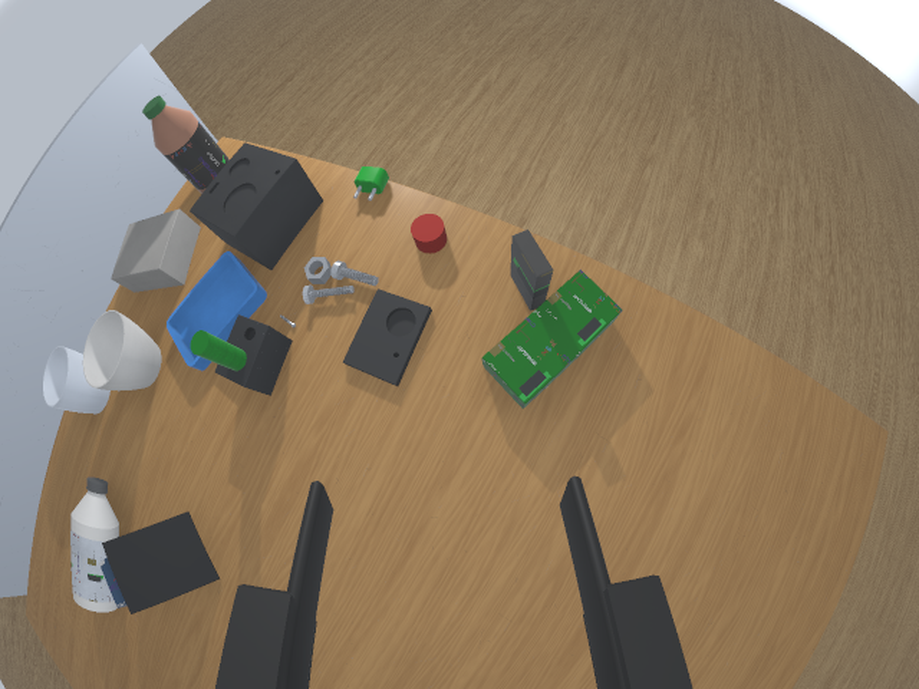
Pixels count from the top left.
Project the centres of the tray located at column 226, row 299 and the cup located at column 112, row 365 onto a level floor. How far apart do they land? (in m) 0.13
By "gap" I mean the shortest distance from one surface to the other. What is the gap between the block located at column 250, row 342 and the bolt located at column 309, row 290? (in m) 0.04
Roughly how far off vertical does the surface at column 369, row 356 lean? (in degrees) 90
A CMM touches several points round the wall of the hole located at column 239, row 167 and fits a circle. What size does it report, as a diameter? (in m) 0.03
